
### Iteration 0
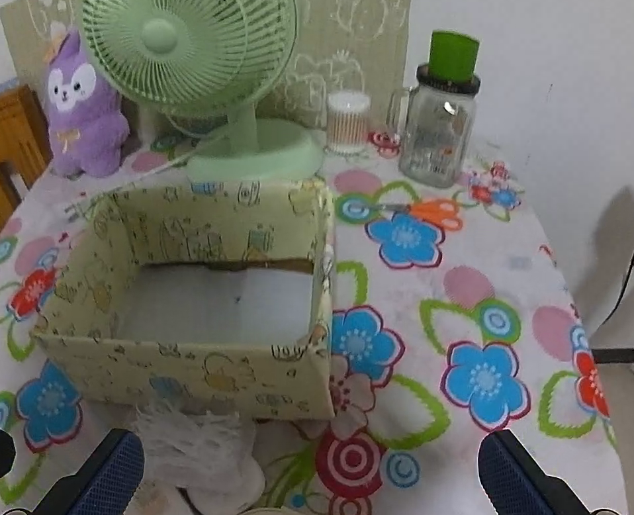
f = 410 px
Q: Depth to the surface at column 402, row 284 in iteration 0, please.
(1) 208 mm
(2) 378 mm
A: (2)

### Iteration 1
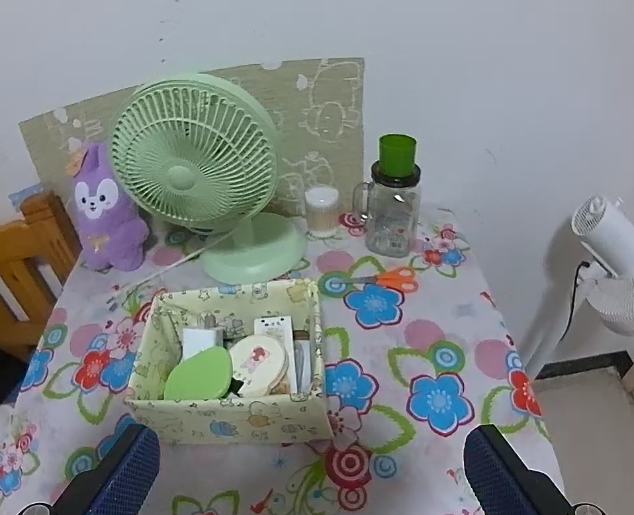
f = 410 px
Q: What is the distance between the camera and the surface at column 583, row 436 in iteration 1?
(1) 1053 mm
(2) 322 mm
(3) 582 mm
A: (1)
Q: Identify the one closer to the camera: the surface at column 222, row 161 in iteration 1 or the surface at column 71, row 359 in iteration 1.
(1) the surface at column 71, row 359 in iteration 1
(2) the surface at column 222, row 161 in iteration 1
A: (2)
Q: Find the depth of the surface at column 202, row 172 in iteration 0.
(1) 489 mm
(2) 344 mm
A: (1)
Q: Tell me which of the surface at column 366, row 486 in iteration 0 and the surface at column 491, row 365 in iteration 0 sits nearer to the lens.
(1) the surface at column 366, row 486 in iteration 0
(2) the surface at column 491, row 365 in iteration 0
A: (1)
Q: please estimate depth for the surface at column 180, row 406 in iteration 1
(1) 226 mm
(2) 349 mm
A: (2)
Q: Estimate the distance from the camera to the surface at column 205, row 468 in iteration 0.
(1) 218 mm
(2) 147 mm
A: (1)
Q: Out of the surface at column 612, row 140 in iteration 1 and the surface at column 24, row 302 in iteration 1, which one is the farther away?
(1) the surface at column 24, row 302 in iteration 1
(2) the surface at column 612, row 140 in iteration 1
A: (1)
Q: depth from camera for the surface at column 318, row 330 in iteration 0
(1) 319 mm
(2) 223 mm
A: (2)
